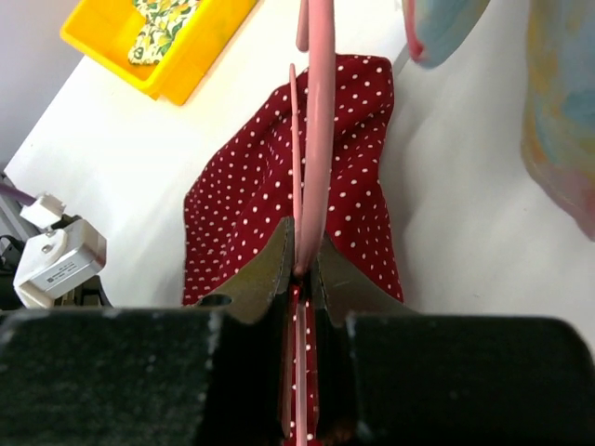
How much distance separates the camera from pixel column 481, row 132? 33.1 cm
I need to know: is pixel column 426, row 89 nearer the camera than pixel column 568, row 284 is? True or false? false
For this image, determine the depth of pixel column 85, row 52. 49.8 cm
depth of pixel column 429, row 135 34.9 cm
